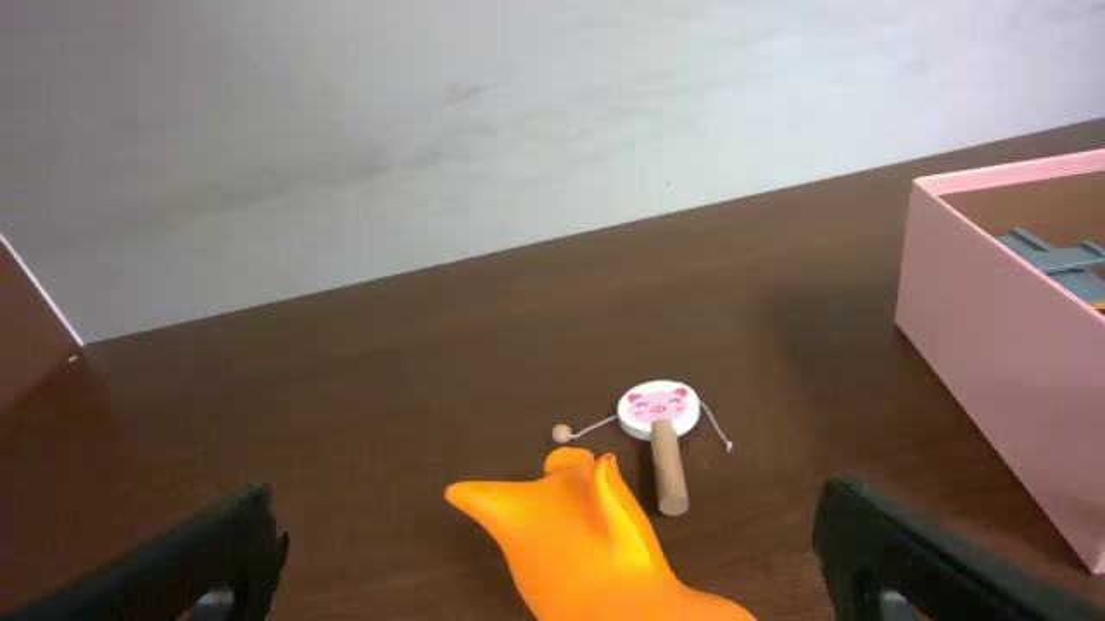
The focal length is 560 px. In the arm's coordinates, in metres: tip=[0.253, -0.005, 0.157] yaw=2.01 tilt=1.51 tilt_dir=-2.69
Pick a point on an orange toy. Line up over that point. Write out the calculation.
Orange toy: at (565, 523)
Going straight down, the gripper lands: below the picture
Offset right in the picture ≈ -0.017 m
Offset up in the picture ≈ 0.086 m
Picture right, in the arm's axes = (cos(yaw), sin(yaw)) = (cos(2.01), sin(2.01)) = (-0.425, 0.905)
Picture up, in the arm's axes = (-sin(yaw), cos(yaw)) = (-0.905, -0.425)
Move = offset right * picture right + offset up * picture up = -0.017 * (-0.425, 0.905) + 0.086 * (-0.905, -0.425) = (-0.071, -0.052) m
Goal = tip + move = (0.253, -0.005) + (-0.071, -0.052) = (0.182, -0.057) m
Length of the move = sqrt((-0.071)^2 + (-0.052)^2) = 0.088 m
Already lined up (within 0.02 m)? 0.088 >= 0.02, so no
